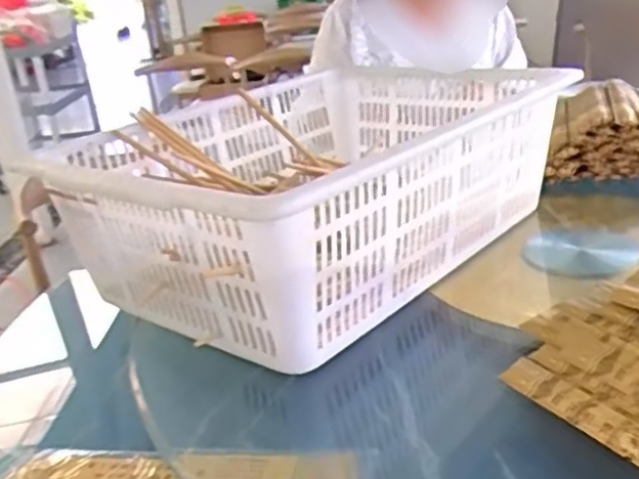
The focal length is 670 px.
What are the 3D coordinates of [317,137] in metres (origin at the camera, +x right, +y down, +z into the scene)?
(-0.001, -0.135, 0.899)

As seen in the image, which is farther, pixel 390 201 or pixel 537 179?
pixel 537 179

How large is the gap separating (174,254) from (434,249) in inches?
9.34

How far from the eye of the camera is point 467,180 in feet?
2.069

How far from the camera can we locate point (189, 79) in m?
2.671

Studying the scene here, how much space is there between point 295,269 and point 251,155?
37.0 centimetres

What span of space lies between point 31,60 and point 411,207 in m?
2.006

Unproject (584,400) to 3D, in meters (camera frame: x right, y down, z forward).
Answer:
(0.185, 0.113, 0.459)

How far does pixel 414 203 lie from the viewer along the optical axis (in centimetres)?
57.7

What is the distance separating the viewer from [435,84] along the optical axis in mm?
879

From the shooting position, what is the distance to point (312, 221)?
47.8 centimetres

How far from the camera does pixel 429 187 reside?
0.586 m

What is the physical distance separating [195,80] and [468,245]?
213.0 cm

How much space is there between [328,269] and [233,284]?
0.240 ft

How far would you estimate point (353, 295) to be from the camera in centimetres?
56.0

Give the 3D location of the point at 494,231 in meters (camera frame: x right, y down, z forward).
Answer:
(0.187, -0.008, 0.711)

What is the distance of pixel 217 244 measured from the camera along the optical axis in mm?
511

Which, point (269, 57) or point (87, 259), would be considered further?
point (269, 57)

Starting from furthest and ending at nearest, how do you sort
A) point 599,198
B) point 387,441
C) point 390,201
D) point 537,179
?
point 599,198 > point 537,179 > point 387,441 > point 390,201

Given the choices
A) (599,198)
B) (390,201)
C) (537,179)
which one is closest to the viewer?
(390,201)

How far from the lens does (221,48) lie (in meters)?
2.297

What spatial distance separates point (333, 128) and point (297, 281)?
45.4 cm
